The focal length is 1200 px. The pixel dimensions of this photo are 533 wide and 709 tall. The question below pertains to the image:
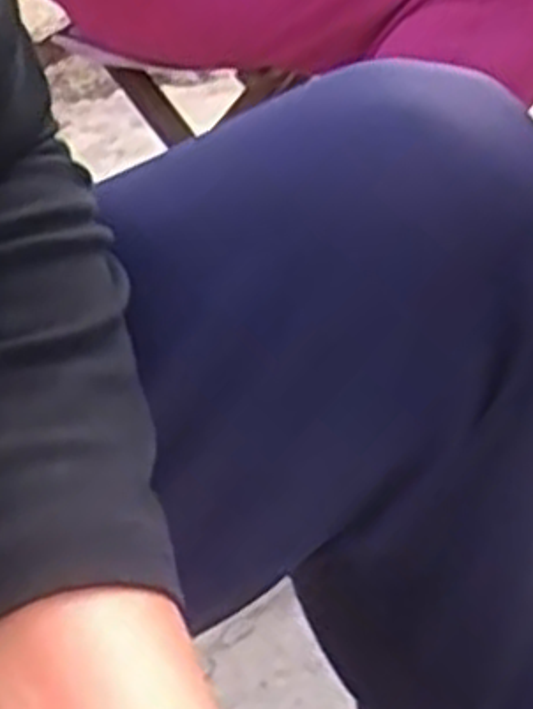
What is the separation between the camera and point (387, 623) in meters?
0.423

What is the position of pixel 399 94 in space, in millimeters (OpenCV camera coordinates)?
(37, -74, 345)

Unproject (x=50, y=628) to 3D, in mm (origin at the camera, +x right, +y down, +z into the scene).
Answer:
(-47, 60, 260)

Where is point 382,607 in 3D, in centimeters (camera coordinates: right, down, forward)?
(3.9, 8.6, 41.4)

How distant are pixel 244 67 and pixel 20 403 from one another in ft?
2.230

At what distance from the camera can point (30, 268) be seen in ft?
1.047

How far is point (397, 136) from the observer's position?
0.341 m

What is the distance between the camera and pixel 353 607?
43.3 cm

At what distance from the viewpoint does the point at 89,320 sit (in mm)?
323

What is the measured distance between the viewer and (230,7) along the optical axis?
3.023 ft

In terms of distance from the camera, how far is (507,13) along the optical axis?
777mm

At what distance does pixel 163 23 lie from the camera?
3.131 feet

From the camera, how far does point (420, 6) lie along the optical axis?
0.816 meters
